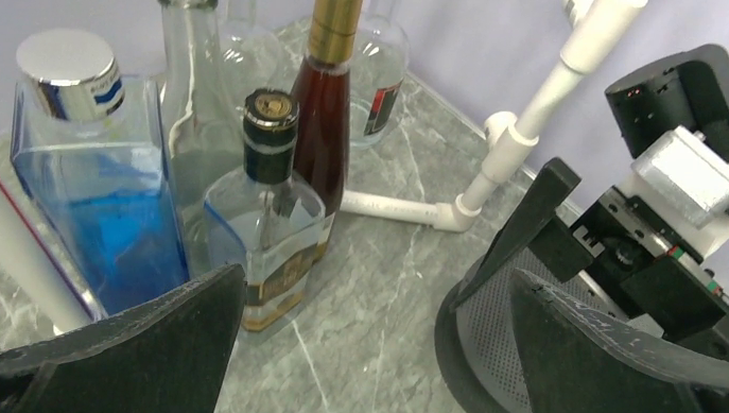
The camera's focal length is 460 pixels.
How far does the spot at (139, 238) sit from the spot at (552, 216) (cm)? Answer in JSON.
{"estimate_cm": 23.9}
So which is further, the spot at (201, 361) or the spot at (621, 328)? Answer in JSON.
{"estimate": "spot at (201, 361)"}
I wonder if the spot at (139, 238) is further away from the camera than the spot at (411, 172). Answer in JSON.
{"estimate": false}
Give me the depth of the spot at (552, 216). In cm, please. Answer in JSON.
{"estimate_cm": 26.8}
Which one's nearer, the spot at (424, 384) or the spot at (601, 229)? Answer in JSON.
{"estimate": "spot at (601, 229)"}
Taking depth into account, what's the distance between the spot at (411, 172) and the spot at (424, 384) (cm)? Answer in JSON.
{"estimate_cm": 27.9}
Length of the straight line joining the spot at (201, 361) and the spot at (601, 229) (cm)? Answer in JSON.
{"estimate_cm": 24.0}
